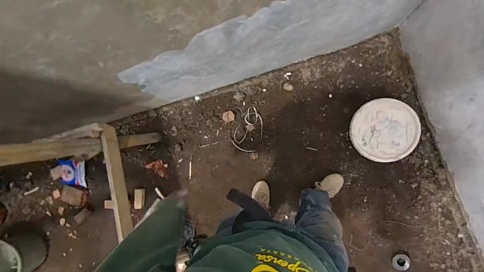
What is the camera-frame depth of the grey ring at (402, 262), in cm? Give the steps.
Edges: (391, 262), (410, 262)
True size parallel to the image plane ≈ 9.9 cm
Size in pixels = 410 − 391 = 19 px
Focal length ≈ 230 px
Distance from the camera = focal length × true size / size in pixels = 230 × 9.9 / 19 = 119.8 cm
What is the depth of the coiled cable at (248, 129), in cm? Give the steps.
Edges: (250, 106), (250, 153)
True size parallel to the image plane ≈ 27.5 cm
Size in pixels = 153 − 106 = 47 px
Distance from the camera = focal length × true size / size in pixels = 230 × 27.5 / 47 = 134.6 cm
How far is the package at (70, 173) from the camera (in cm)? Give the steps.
Edges: (57, 163), (85, 163)
True size parallel to the image plane ≈ 16.5 cm
Size in pixels = 85 − 57 = 28 px
Distance from the camera = focal length × true size / size in pixels = 230 × 16.5 / 28 = 135.5 cm
